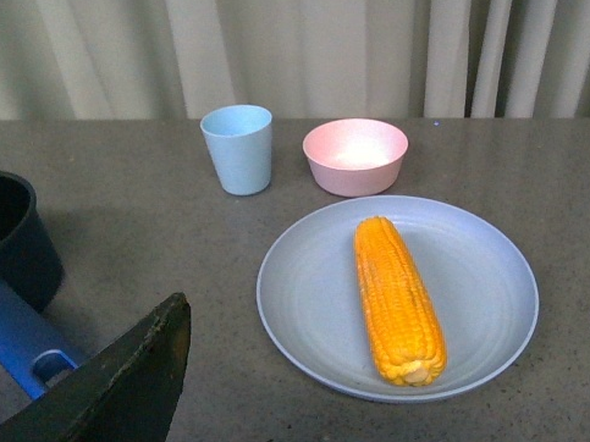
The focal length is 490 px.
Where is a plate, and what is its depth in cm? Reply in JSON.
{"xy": [478, 277], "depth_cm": 41.9}
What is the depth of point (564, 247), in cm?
46.6
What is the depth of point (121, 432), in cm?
7.4
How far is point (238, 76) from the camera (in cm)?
67.8
